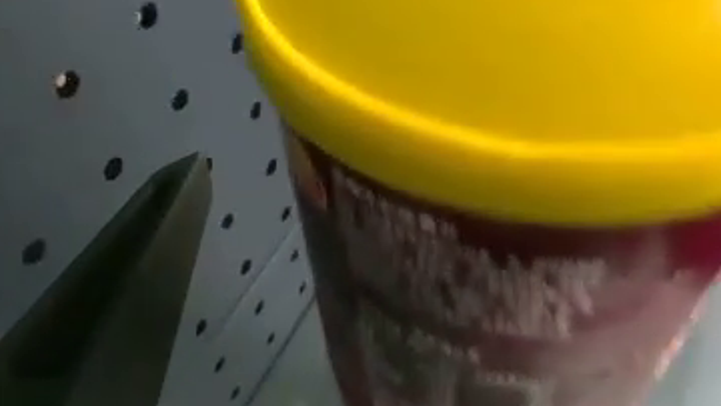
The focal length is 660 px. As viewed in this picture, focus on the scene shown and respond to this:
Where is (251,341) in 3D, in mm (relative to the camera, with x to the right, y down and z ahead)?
(-41, 53, 255)

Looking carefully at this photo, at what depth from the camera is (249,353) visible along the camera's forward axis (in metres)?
0.256

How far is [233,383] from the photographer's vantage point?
0.830ft

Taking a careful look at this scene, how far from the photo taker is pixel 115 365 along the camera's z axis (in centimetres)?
9.1

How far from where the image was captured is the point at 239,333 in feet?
0.807

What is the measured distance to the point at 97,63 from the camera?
14.7cm

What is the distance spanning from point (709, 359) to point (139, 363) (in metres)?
0.239

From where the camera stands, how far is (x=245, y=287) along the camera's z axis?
24.0 centimetres

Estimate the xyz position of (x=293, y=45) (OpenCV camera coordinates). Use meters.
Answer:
(-0.007, -0.016, 0.068)

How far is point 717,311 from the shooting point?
0.270 meters

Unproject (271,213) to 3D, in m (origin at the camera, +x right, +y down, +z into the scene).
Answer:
(-0.031, 0.004, 0.239)

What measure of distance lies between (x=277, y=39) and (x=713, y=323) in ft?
0.862

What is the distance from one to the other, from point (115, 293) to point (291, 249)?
0.168 metres

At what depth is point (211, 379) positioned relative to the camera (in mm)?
238

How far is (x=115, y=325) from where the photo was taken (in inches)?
3.59

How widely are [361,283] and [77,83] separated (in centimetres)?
8.9
